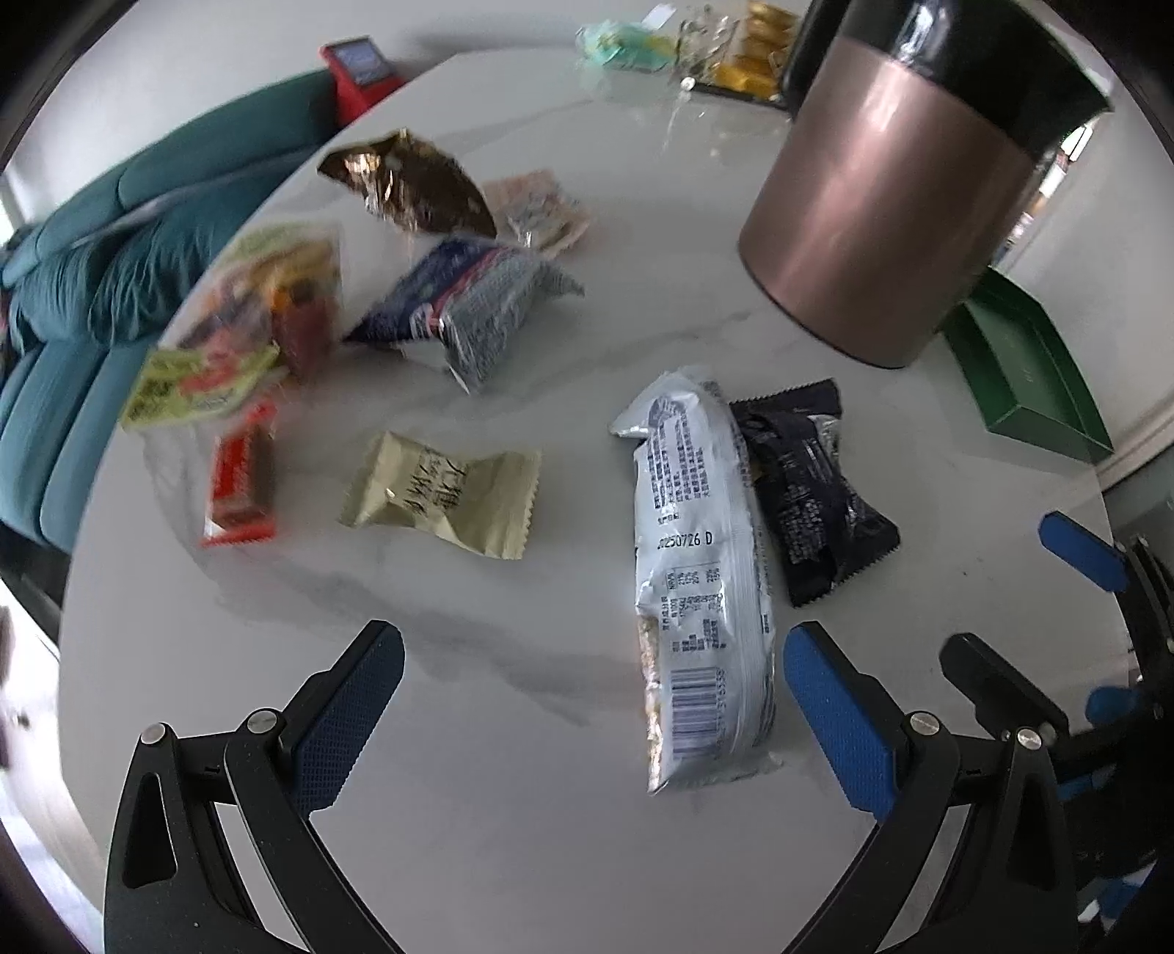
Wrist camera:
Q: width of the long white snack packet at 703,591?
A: 42 millimeters
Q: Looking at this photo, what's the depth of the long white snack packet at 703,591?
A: 135 millimeters
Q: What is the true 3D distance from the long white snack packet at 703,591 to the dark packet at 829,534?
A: 58 millimeters
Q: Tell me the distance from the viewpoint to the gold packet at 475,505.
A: 141 millimeters
